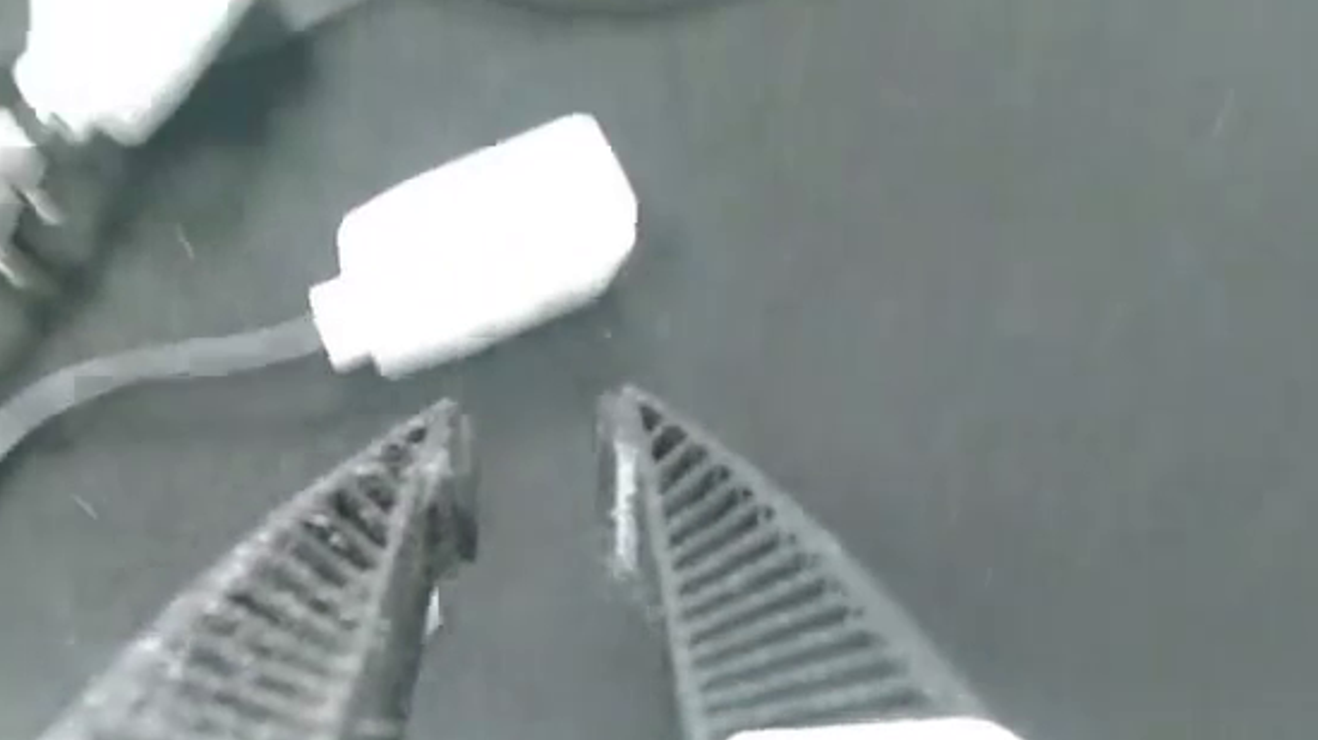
I'm about to grab the oblong white connector. How wide is it (centimetres)?
=> 3.2 centimetres.
Need to know how long the oblong white connector is before moving on. (in centimetres)
=> 5.9 centimetres.
Where along the depth axis is the oblong white connector, counting from the camera (centimetres)?
=> 18.3 centimetres.
